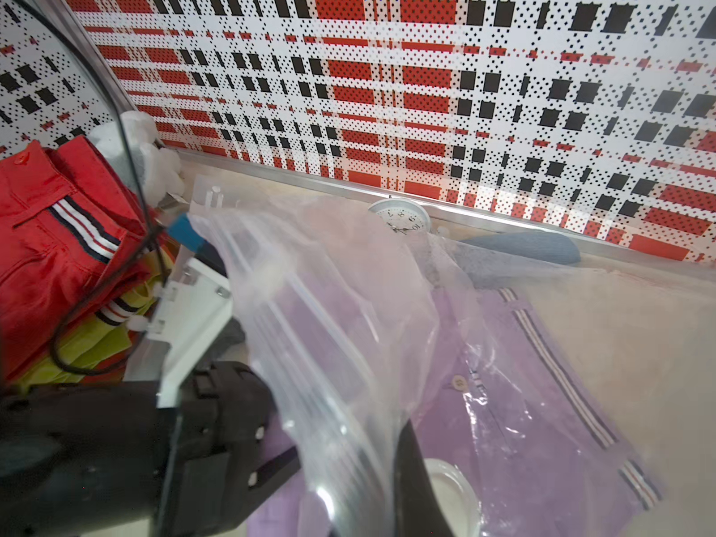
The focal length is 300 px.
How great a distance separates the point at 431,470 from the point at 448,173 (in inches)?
15.63

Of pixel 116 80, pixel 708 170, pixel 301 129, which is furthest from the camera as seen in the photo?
pixel 116 80

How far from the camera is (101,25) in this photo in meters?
0.558

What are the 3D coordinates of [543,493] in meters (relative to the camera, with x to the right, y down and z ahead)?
(0.166, 0.188, 0.257)

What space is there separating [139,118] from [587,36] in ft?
2.130

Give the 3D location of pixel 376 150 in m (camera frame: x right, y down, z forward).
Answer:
(0.035, -0.190, 0.514)

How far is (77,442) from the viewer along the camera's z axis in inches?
5.35

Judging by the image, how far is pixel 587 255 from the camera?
1.418 feet

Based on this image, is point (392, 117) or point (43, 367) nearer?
point (43, 367)

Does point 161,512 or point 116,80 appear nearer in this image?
point 161,512

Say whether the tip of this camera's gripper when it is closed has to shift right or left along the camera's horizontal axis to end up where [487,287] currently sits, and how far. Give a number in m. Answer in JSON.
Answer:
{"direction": "right", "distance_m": 0.171}

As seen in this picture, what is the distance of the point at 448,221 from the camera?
509 mm

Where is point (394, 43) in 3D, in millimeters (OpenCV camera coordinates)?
(50, -272, 384)

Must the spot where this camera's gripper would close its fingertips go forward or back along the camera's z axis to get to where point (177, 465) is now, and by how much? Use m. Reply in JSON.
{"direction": "forward", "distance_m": 0.044}

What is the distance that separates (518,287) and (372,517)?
0.401m

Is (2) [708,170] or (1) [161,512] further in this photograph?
(2) [708,170]

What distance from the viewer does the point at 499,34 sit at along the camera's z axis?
32.9cm

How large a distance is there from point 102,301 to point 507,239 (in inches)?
19.54

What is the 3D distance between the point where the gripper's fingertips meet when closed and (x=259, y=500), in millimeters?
122

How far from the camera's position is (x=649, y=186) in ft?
1.197

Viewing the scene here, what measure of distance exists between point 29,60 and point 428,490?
2.776 feet

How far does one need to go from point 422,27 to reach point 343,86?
0.141 m

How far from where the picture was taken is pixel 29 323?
0.231 metres

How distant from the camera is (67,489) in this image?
0.132m

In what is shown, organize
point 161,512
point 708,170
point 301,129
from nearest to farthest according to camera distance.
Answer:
point 161,512 < point 708,170 < point 301,129

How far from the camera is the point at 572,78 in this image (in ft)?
1.070

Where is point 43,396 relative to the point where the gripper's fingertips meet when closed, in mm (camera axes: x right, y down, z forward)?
(-145, 2, 48)
